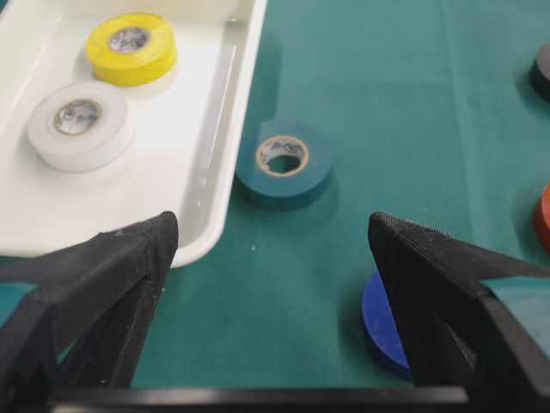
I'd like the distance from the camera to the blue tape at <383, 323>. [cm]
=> About 30.9 centimetres
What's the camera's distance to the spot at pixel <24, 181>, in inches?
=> About 15.8 inches
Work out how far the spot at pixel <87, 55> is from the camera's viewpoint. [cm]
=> About 44.8 centimetres
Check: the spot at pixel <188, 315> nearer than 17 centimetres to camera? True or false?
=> False
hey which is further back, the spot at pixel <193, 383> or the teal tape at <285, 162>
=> The teal tape at <285, 162>
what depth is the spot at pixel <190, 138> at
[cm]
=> About 41.7 centimetres
